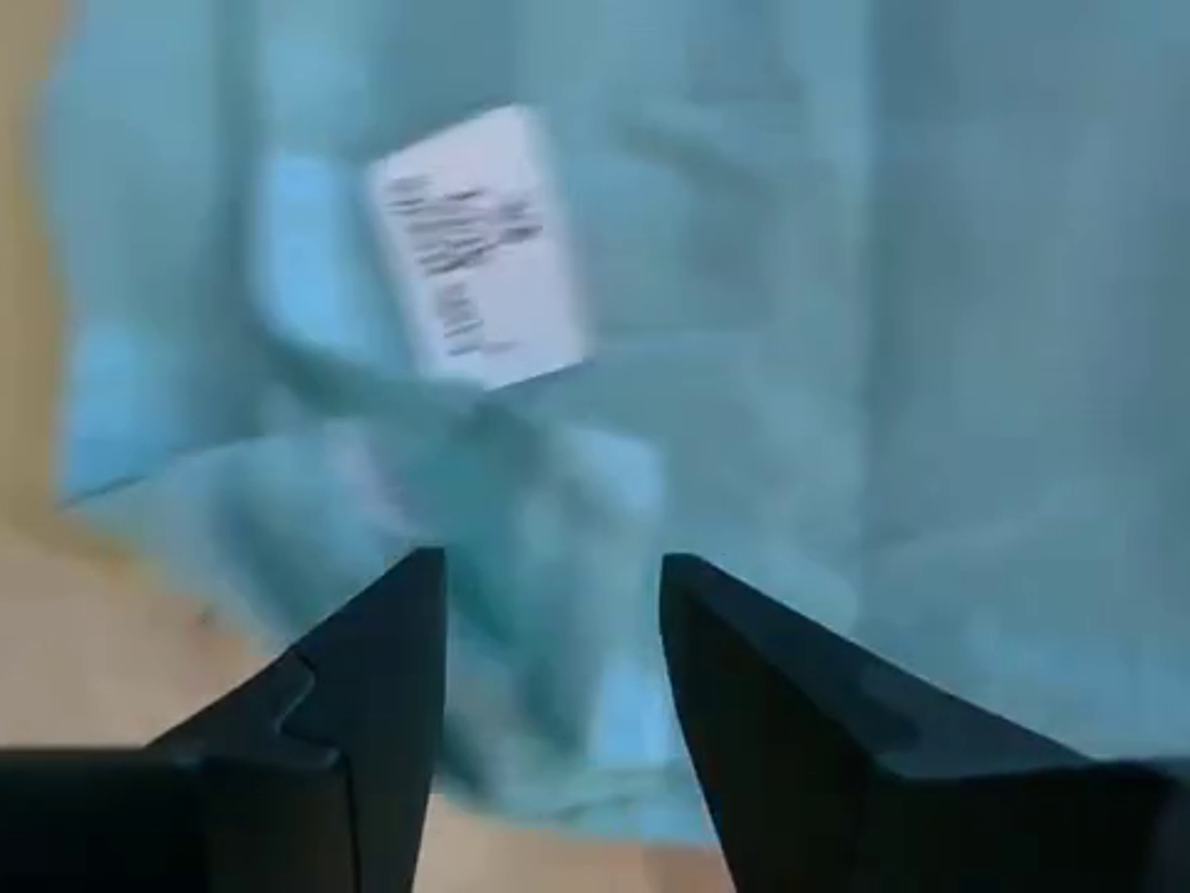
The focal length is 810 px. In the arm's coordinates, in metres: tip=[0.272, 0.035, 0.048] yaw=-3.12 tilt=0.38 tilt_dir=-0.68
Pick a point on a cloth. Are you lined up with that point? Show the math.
Cloth: at (534, 472)
Going straight down, the gripper lands at: (618, 518)
Offset right in the picture ≈ -0.017 m
Offset up in the picture ≈ 0.008 m
Picture right, in the arm's axes = (cos(yaw), sin(yaw)) = (cos(-3.12), sin(-3.12)) = (-1.000, -0.022)
Picture up, in the arm's axes = (-sin(yaw), cos(yaw)) = (0.022, -1.000)
Move = offset right × picture right + offset up × picture up = -0.017 × (-1.000, -0.022) + 0.008 × (0.022, -1.000) = (0.017, -0.008) m
Target = tip + move = (0.272, 0.035) + (0.017, -0.008) = (0.289, 0.027) m
Length of the move = √(0.017² + (-0.008)²) = 0.019 m
Lined up (within 0.02 m)? 0.019 < 0.02, so yes
